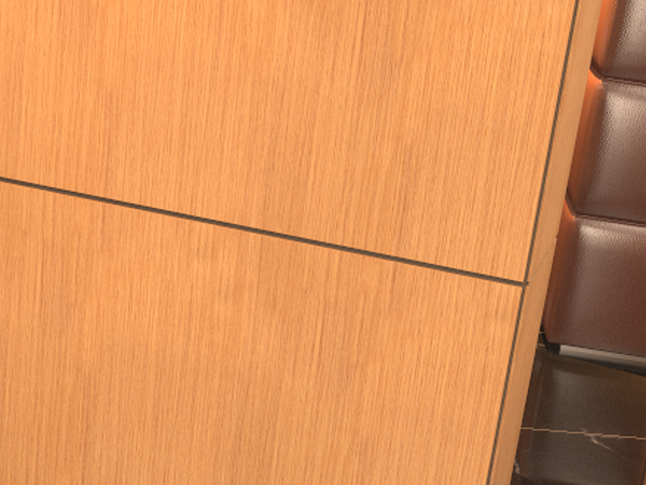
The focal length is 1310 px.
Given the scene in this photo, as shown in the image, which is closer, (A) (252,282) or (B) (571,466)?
(A) (252,282)

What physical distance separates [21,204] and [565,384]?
263cm

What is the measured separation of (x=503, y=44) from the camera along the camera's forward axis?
1.98 m

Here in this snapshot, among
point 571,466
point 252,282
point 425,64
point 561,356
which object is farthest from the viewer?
point 561,356

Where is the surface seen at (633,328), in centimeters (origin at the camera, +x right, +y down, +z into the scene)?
(113, 31, 471)

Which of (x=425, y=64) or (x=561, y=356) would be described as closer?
(x=425, y=64)

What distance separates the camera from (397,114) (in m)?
2.05

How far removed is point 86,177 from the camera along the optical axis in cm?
222

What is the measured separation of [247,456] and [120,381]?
259 millimetres

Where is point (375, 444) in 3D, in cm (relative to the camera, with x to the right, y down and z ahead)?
(9, 34, 218)

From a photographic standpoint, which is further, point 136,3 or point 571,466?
point 571,466

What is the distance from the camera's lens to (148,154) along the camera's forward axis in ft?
7.16

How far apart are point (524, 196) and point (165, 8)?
25.3 inches

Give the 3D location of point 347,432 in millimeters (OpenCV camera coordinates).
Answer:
(41, 321, 2187)

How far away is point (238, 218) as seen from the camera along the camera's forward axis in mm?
2161

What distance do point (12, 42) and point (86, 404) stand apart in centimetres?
63

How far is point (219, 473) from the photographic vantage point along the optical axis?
7.45ft

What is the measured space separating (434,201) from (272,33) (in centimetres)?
37

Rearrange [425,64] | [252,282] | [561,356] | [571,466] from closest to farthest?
[425,64] → [252,282] → [571,466] → [561,356]

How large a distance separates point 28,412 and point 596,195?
9.05 ft

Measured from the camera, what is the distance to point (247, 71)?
82.9 inches

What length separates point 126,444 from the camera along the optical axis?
2312 mm

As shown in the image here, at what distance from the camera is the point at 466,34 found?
6.55 ft
